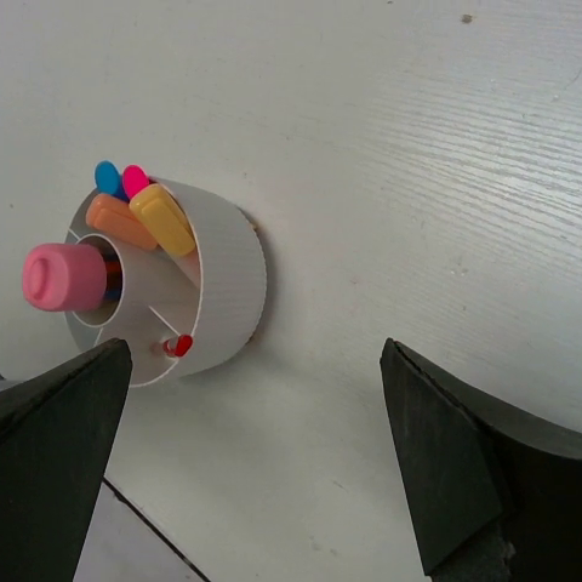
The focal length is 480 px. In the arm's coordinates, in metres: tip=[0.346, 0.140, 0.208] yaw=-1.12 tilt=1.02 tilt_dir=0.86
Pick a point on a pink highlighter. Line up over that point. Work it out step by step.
Pink highlighter: at (66, 278)
Where the gripper would land: (425, 326)
Offset right in the picture ≈ -0.165 m
Offset up in the picture ≈ 0.028 m
Picture right, in the arm's axes = (cos(yaw), sin(yaw)) = (cos(-1.12), sin(-1.12)) = (0.436, -0.900)
Picture up, in the arm's axes = (-sin(yaw), cos(yaw)) = (0.900, 0.436)
Move = offset right × picture right + offset up × picture up = -0.165 × (0.436, -0.900) + 0.028 × (0.900, 0.436) = (-0.047, 0.161) m
New position = tip + move = (0.346, 0.140) + (-0.047, 0.161) = (0.299, 0.301) m
Length of the move = √((-0.047)² + 0.161²) = 0.168 m
Lined up already (within 0.02 m)? 0.168 ≥ 0.02, so no
